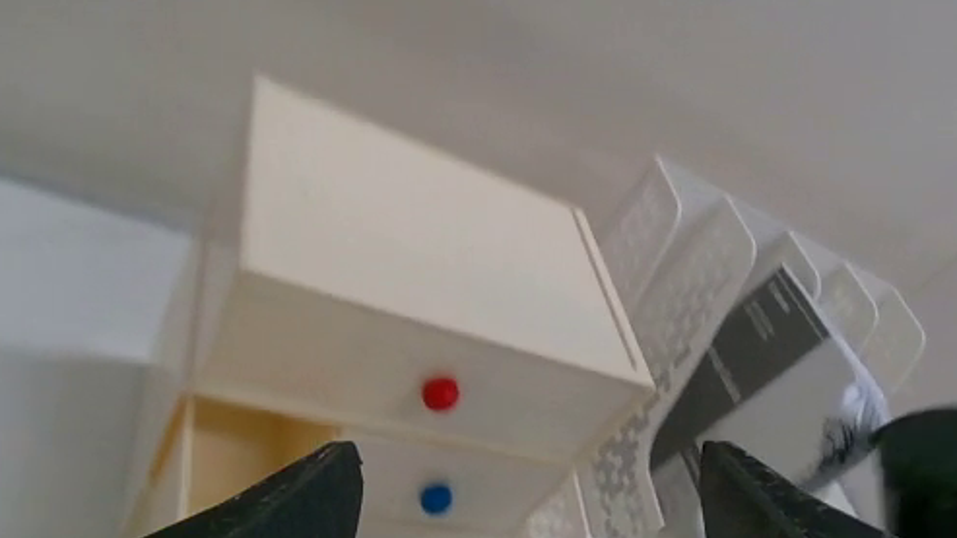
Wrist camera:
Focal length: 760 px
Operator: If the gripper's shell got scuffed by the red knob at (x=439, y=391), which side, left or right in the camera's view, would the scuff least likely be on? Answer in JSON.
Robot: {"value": "right"}
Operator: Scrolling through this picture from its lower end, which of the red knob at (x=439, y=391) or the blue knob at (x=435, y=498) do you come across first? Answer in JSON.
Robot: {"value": "the blue knob"}
